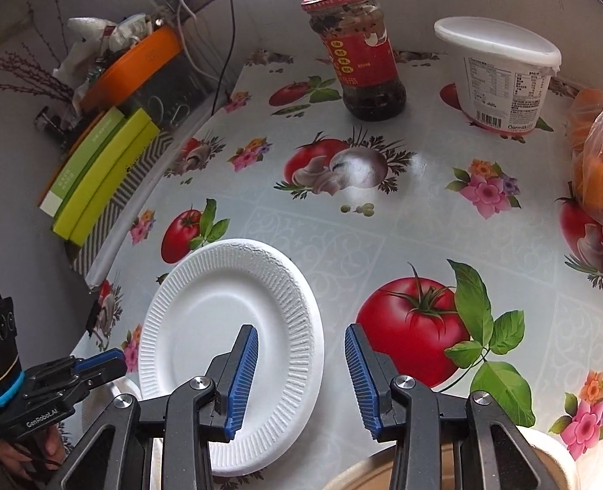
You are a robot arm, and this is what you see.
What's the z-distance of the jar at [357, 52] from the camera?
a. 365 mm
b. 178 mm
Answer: b
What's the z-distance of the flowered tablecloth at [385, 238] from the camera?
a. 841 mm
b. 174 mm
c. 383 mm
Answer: b
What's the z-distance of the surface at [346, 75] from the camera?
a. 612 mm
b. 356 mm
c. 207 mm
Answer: c
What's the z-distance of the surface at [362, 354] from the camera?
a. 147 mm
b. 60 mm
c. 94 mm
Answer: c
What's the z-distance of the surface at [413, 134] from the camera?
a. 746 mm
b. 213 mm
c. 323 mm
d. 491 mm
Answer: b
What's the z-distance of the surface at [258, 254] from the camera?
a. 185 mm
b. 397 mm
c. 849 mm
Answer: a
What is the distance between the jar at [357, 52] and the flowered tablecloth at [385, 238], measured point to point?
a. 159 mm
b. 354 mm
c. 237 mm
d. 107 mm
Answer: a
